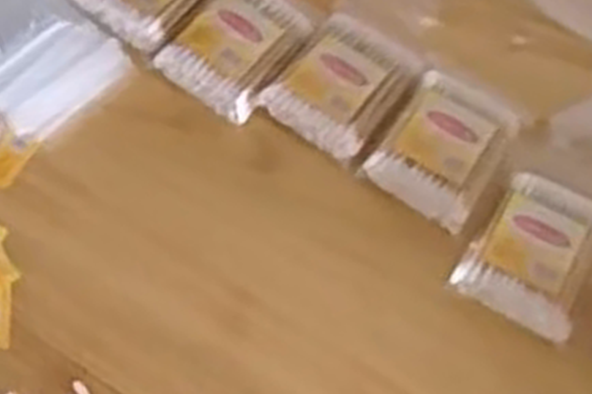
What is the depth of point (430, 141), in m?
0.61
